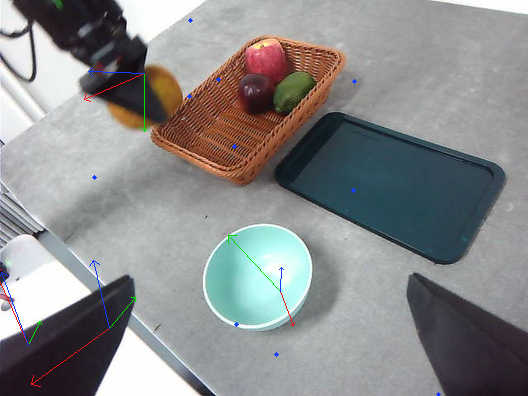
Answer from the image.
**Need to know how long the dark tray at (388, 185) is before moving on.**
26.9 cm

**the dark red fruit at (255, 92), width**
5.5 cm

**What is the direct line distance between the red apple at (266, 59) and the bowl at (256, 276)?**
35.3 cm

